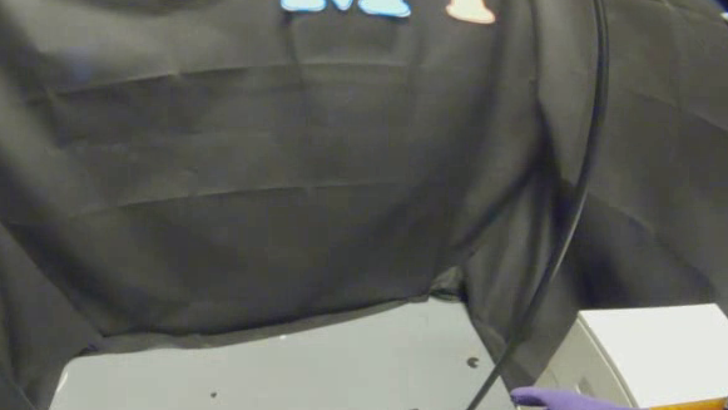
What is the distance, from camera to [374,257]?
3.760ft

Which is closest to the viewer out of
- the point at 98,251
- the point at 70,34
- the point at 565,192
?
the point at 70,34

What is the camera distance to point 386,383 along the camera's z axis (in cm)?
112.3

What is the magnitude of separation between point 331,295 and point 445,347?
46.9 cm

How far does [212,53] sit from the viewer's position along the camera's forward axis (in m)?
0.786

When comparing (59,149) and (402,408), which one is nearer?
(59,149)

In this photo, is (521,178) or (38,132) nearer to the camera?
(38,132)

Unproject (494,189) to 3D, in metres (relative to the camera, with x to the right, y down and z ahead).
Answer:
(0.391, -0.064, 1.153)

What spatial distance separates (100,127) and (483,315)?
55.60 inches

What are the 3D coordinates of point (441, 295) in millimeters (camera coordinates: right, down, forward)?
(296, 354, 1423)

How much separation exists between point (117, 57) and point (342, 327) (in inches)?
44.32

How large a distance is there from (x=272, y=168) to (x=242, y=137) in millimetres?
112

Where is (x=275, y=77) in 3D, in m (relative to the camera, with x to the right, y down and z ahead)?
(-0.175, -0.329, 0.845)

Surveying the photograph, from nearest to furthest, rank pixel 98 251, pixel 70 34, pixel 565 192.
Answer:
pixel 70 34, pixel 98 251, pixel 565 192

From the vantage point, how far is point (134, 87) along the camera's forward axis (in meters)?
0.755

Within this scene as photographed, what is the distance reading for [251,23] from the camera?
0.782 m

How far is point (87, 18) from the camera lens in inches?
25.91

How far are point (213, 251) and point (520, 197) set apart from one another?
0.953 meters

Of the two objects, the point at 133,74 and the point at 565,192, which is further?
the point at 565,192

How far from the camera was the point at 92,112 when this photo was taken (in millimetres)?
742

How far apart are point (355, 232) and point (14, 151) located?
0.923 m

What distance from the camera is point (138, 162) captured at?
0.822 meters

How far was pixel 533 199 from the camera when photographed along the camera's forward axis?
1227 millimetres
